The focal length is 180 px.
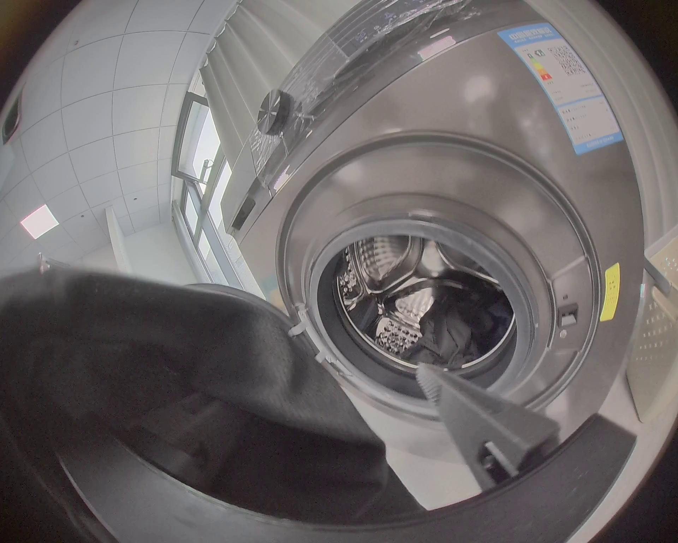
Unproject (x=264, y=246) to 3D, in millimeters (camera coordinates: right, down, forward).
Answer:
(-138, -43, 318)

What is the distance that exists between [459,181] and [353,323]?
329 mm

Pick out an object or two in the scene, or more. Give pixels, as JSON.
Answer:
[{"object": "cloth", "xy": [211, 381]}]

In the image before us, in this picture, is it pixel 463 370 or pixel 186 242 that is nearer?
pixel 463 370

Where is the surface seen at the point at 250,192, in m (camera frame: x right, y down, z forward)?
(-0.144, -0.125, 0.263)

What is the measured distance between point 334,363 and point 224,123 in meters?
1.61

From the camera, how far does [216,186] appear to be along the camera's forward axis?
1865mm

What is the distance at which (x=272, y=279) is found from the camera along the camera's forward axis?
357 millimetres

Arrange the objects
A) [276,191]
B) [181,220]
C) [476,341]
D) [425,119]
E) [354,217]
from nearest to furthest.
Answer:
[425,119] → [354,217] → [276,191] → [476,341] → [181,220]

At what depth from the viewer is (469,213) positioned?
0.430 feet

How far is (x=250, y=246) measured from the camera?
13.83 inches

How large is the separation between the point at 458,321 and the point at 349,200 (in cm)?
29.8

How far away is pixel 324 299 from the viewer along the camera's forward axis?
31.8cm

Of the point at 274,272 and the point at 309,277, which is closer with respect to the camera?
the point at 309,277

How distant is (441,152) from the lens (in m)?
0.12

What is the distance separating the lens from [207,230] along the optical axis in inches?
88.65

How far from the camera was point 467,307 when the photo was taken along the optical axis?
32.0 centimetres

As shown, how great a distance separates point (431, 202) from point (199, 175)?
119.84 inches
